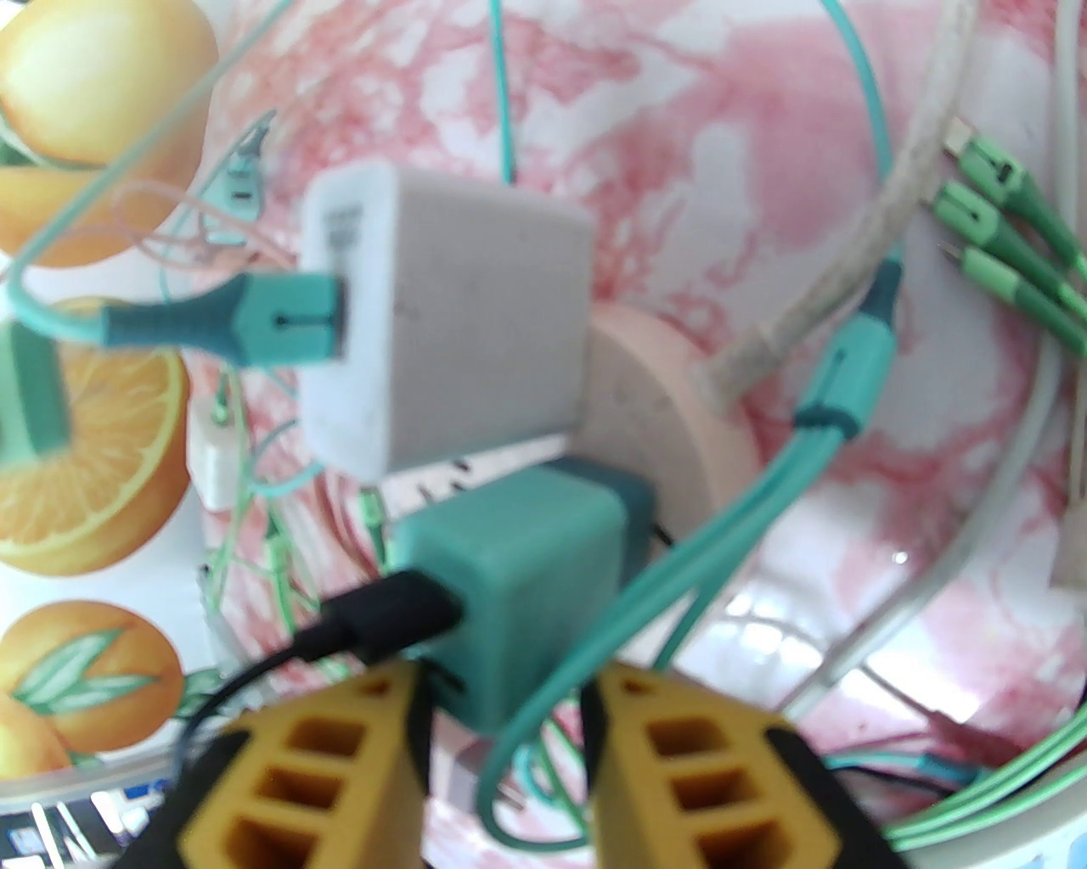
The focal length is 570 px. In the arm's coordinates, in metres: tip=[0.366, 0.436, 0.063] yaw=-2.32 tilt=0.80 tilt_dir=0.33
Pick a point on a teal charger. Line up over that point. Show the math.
Teal charger: at (537, 547)
Where the gripper would land: (522, 692)
Gap right in the image ≈ 0.005 m
Gap up in the image ≈ 0.030 m
Image right, in the arm's axes = (cos(yaw), sin(yaw)) = (cos(-2.32), sin(-2.32)) = (-0.681, -0.732)
Image up, in the arm's axes = (-sin(yaw), cos(yaw)) = (0.732, -0.681)
Move = gap right × image right + gap up × image up = 0.005 × (-0.681, -0.732) + 0.030 × (0.732, -0.681) = (0.019, -0.024) m
New position = tip + move = (0.366, 0.436) + (0.019, -0.024) = (0.385, 0.412) m
Distance to move = √(0.019² + (-0.024)²) = 0.031 m
Lined up to begin with (within 0.02 m)? 0.031 ≥ 0.02, so no
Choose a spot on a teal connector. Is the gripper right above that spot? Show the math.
Teal connector: at (258, 321)
Where the gripper would land: (522, 692)
Gap right in the image ≈ -0.021 m
Gap up in the image ≈ 0.064 m
Image right, in the arm's axes = (cos(yaw), sin(yaw)) = (cos(-2.32), sin(-2.32)) = (-0.681, -0.732)
Image up, in the arm's axes = (-sin(yaw), cos(yaw)) = (0.732, -0.681)
Move = gap right × image right + gap up × image up = -0.021 × (-0.681, -0.732) + 0.064 × (0.732, -0.681) = (0.061, -0.028) m
New position = tip + move = (0.366, 0.436) + (0.061, -0.028) = (0.427, 0.408) m
Distance to move = √(0.061² + (-0.028)²) = 0.067 m
Lined up (within 0.02 m)? 0.067 ≥ 0.02, so no
